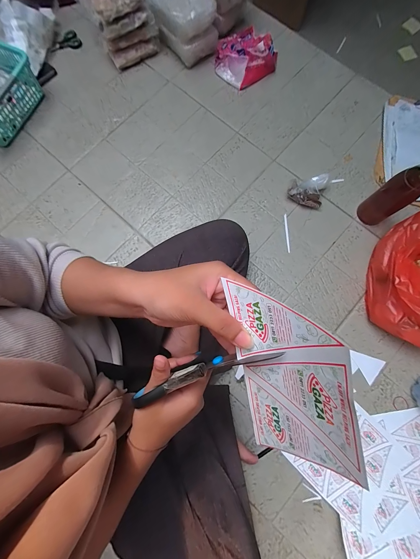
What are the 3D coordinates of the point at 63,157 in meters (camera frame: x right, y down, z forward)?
(-0.406, -0.337, 0.662)

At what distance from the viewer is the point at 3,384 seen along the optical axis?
0.161 m

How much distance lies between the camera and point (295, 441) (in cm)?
17.0

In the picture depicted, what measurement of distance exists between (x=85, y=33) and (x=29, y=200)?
576 mm

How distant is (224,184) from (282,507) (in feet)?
2.485

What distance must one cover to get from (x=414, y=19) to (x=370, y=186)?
101.3 cm

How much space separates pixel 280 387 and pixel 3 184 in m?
0.854

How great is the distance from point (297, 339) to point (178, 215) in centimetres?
54.8

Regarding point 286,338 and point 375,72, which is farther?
point 375,72

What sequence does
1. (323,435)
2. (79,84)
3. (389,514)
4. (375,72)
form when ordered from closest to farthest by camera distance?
(323,435), (389,514), (79,84), (375,72)

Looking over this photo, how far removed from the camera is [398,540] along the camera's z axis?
45.6cm

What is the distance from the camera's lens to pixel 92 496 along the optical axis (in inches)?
6.67

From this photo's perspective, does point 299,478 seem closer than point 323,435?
No

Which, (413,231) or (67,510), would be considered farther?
(413,231)

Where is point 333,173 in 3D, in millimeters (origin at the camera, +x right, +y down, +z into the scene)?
(332, -286, 643)

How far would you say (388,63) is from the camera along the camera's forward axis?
1.026 metres

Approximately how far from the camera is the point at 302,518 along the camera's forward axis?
0.496 metres

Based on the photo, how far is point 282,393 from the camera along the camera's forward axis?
0.169m

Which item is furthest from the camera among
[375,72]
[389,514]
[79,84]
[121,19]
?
[375,72]

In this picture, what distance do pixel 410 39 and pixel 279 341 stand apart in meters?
1.576

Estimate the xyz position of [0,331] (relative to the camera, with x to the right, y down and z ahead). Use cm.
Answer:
(-17.0, 4.2, 19.4)

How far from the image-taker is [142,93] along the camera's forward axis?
0.697 meters

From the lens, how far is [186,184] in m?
0.649
